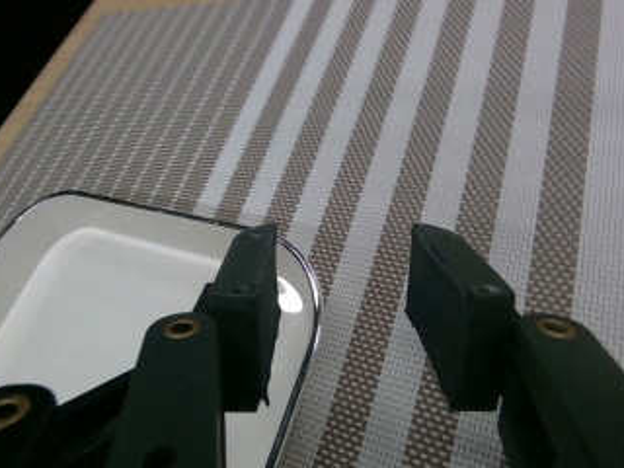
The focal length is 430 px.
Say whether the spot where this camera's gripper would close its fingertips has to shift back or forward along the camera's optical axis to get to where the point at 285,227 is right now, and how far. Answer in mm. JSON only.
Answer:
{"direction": "forward", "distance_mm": 42}

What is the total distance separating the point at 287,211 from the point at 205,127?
67 mm

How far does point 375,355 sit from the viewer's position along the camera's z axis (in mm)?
124

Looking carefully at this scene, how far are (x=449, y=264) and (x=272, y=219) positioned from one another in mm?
89

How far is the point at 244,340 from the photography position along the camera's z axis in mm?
74

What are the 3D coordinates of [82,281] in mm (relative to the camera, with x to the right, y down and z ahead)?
(-95, 20, 175)

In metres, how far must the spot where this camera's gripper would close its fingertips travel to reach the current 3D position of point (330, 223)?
0.04

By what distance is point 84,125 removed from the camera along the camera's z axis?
0.747 ft

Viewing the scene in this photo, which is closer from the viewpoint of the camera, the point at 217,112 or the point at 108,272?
the point at 108,272

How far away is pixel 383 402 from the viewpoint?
4.62 inches

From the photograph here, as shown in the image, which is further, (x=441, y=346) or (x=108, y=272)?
(x=108, y=272)

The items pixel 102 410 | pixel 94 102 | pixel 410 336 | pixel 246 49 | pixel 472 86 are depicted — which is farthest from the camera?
pixel 94 102

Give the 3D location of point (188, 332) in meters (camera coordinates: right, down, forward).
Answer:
(-0.020, 0.016, 0.069)

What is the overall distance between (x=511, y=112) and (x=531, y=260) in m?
0.06

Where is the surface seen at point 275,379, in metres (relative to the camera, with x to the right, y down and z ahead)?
(-0.011, 0.045, 0.130)

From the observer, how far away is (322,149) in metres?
0.17

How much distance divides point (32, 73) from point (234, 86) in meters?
0.18

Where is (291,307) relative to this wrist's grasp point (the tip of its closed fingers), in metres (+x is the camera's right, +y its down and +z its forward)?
(-0.015, 0.018, 0.027)

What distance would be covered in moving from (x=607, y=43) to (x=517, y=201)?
7.0cm

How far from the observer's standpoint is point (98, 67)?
0.822 feet

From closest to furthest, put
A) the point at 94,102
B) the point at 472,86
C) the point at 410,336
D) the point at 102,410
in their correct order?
1. the point at 102,410
2. the point at 410,336
3. the point at 472,86
4. the point at 94,102

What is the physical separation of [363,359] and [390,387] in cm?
1.1

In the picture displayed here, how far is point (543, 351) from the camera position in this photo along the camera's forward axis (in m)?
0.06

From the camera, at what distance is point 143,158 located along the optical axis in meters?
0.20

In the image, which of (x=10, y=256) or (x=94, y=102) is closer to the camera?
(x=10, y=256)

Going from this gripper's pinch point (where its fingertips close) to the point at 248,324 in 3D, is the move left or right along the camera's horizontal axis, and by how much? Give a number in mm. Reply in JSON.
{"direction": "left", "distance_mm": 19}

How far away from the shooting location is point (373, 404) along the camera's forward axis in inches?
4.64
